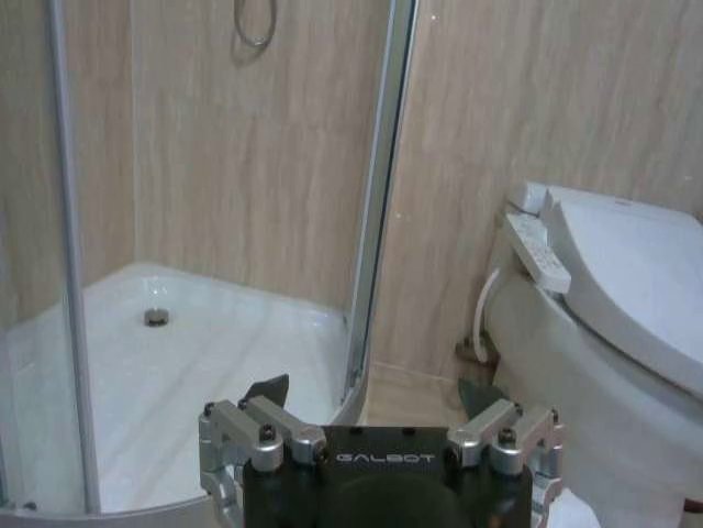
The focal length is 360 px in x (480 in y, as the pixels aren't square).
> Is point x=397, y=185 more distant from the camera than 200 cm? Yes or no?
no
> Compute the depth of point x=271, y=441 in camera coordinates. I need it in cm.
15.0 cm
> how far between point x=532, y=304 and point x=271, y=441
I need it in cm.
87.0 cm
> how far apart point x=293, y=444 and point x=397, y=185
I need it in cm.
111.1 cm
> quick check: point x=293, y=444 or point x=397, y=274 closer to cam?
point x=293, y=444
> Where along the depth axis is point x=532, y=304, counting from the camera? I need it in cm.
88.4 cm
